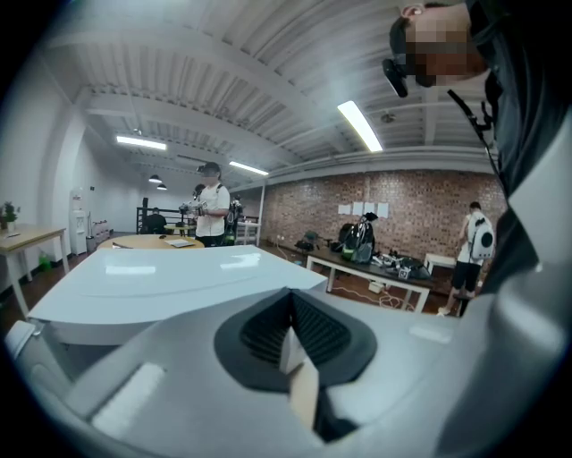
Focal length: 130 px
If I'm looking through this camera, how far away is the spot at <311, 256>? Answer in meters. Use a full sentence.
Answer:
The distance between the lens and the spot at <311, 256> is 1.309 m.
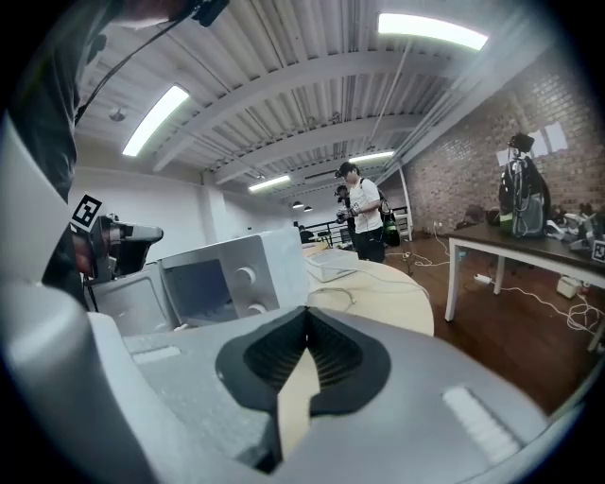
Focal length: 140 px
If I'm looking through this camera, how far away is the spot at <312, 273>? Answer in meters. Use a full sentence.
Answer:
The distance between the lens and the spot at <312, 273> is 0.666 m.
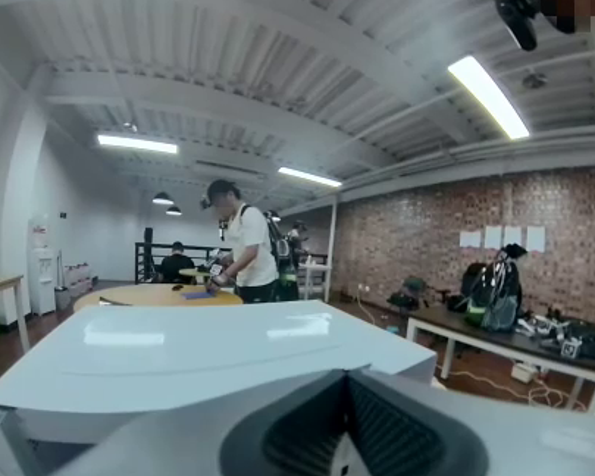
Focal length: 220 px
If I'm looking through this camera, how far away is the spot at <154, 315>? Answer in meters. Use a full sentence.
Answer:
The distance between the lens and the spot at <154, 315> is 0.295 m.
